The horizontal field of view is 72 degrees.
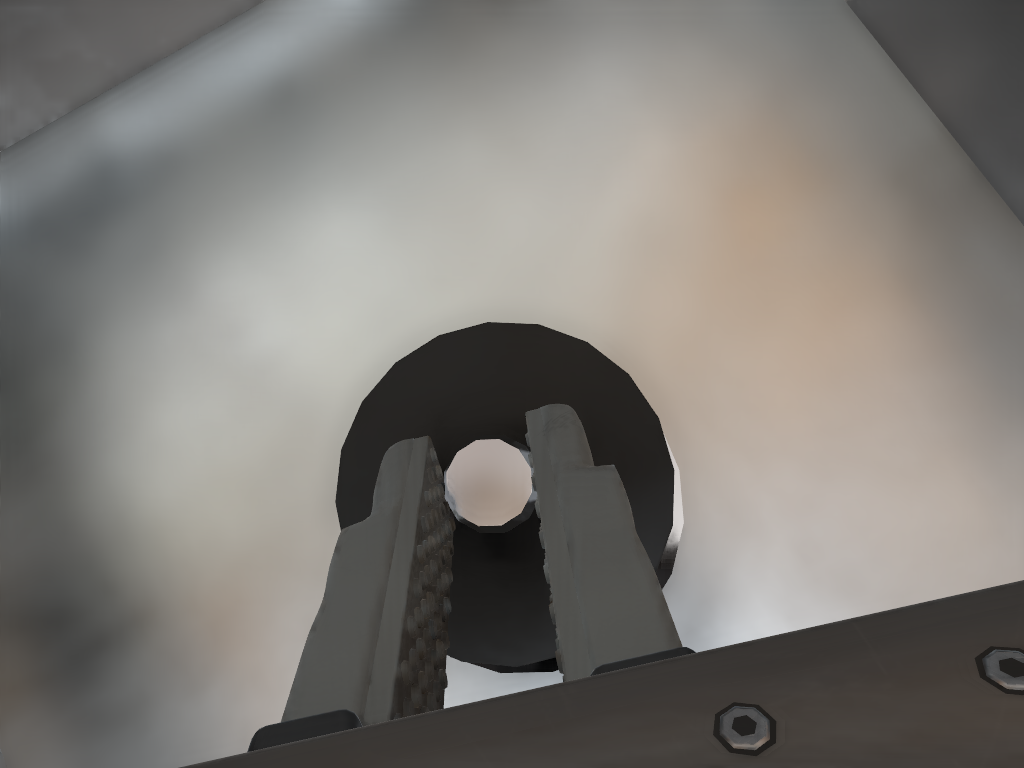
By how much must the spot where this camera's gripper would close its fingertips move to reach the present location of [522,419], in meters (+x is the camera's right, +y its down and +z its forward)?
(0.007, -0.009, 0.012)

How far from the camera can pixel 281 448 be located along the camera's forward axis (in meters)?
0.196

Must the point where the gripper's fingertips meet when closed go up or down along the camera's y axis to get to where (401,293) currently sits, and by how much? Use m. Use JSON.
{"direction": "up", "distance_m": 0.043}

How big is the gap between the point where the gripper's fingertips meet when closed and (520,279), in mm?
66

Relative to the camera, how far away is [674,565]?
0.180 meters

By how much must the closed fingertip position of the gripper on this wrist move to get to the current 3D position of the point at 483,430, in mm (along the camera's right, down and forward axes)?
(-2, -6, 12)

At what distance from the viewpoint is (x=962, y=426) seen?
179mm

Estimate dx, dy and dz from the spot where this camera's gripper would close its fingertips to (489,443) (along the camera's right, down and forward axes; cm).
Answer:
(0.0, -0.5, -0.8)

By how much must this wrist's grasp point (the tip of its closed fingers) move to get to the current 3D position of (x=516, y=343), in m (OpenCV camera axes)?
(0.006, -0.027, 0.019)

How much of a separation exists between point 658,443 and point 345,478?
2.97 inches

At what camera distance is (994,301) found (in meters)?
0.181

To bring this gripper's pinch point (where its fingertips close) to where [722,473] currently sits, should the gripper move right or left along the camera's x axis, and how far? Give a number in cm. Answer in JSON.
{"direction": "right", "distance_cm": 6.0}

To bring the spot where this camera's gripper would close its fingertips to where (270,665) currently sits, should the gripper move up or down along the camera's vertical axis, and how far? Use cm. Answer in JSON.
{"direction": "down", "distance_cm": 5.8}

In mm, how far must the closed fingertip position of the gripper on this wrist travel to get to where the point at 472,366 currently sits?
28

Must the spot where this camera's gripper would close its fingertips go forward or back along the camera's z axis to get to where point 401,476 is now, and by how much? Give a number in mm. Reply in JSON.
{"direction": "back", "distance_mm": 19}

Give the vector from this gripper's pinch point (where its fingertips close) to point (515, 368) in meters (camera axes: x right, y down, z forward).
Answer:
(0.006, -0.021, 0.016)

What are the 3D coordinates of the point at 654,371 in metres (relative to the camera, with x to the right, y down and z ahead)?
(0.039, -0.003, 0.189)

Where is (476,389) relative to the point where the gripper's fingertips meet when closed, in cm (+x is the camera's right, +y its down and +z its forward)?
(-0.3, -1.6, 1.5)

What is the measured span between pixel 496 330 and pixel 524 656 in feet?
0.251

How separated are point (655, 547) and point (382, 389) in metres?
0.075
